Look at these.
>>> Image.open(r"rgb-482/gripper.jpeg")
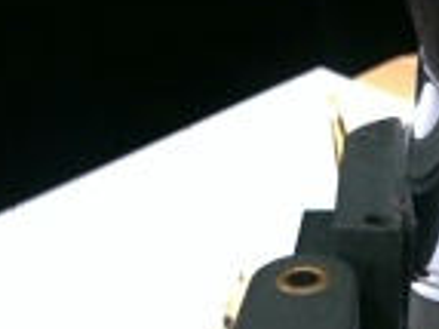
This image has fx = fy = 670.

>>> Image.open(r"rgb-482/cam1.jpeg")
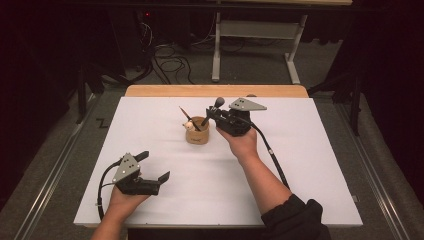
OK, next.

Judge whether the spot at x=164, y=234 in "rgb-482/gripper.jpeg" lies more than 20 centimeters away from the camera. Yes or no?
Yes.
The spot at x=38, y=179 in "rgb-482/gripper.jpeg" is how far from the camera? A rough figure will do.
109 centimeters.
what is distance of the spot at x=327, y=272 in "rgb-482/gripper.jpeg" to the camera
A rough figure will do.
7 centimeters.
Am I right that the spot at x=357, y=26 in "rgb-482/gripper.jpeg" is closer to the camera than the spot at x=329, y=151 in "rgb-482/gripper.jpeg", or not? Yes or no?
No.
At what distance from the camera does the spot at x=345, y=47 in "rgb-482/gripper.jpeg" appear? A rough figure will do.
121 centimeters.
